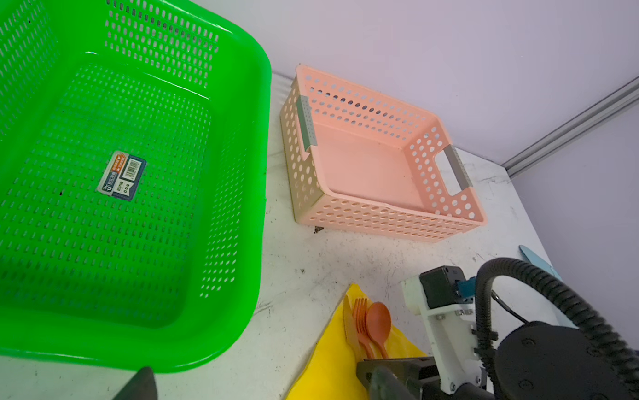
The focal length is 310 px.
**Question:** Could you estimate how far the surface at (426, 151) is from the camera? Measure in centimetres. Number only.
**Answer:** 59.9

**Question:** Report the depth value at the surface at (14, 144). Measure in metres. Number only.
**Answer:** 0.257

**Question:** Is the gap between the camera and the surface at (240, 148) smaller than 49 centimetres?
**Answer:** yep

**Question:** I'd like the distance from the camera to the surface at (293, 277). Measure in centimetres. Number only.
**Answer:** 36.9

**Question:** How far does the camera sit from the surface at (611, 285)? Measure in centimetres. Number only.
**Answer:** 71.8

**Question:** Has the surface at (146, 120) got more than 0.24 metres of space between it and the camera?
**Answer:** yep

